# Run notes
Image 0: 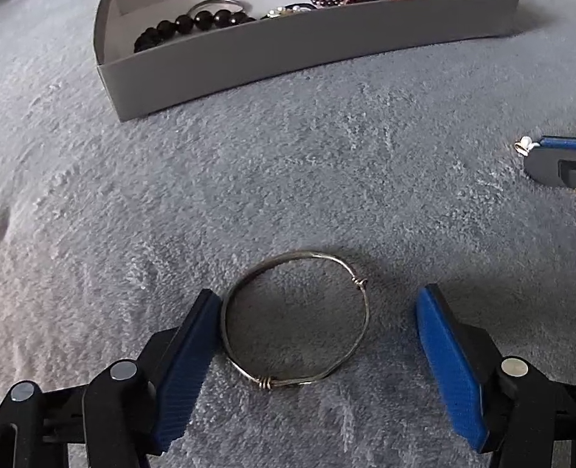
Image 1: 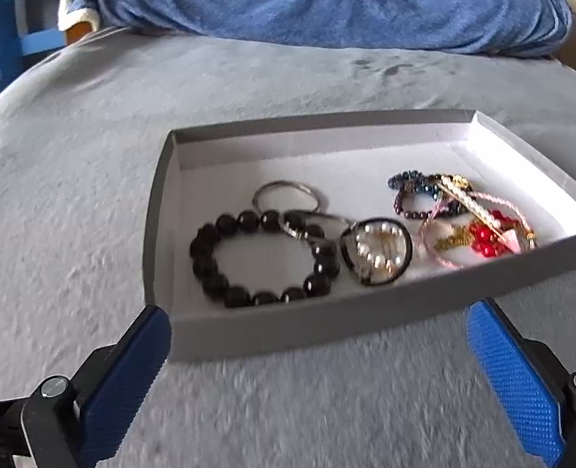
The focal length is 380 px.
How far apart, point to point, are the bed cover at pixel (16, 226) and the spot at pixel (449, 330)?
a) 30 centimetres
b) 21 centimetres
a
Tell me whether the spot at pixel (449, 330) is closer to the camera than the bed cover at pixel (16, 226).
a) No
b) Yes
b
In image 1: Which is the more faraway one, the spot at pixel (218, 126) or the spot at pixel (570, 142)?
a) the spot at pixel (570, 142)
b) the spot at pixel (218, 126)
a
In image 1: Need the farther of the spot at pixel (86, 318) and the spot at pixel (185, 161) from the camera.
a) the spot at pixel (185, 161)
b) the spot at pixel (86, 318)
a
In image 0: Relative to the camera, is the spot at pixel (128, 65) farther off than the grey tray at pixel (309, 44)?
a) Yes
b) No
b
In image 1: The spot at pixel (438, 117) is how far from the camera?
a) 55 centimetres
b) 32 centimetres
b
